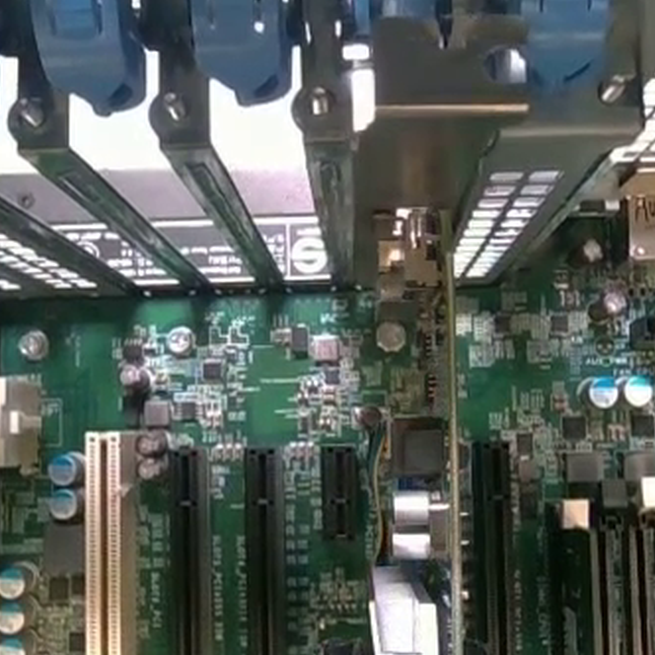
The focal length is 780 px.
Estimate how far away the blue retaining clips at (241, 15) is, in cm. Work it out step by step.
Real span ≈ 1.1 cm
Endpoints: (194, 20), (282, 12)
Span in the image = sqrt((282 - 194)^2 + (20 - 12)^2) = 88 px
Depth = focal length * real span / span in the image = 780 * 1.1 / 88 = 9.8 cm
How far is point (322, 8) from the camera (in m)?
0.106
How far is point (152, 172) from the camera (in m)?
0.126
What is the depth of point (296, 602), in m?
0.212
